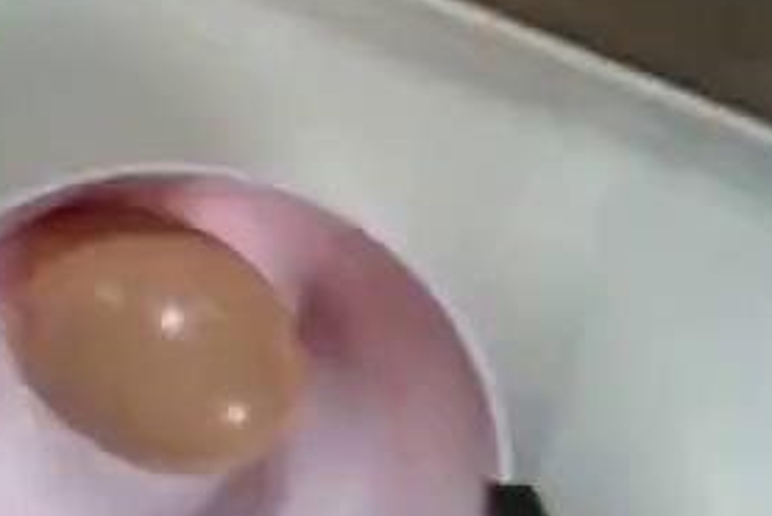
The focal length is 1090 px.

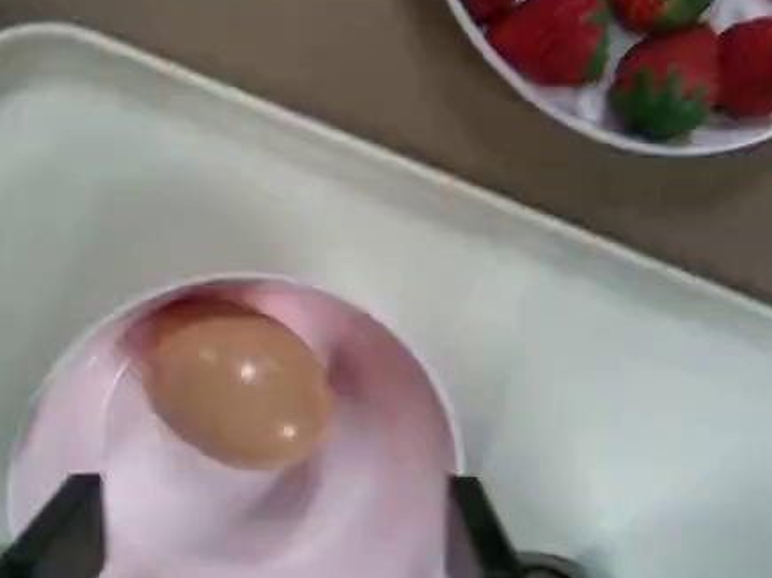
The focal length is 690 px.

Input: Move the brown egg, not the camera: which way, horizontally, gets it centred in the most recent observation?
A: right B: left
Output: A
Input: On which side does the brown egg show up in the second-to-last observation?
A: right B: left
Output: B
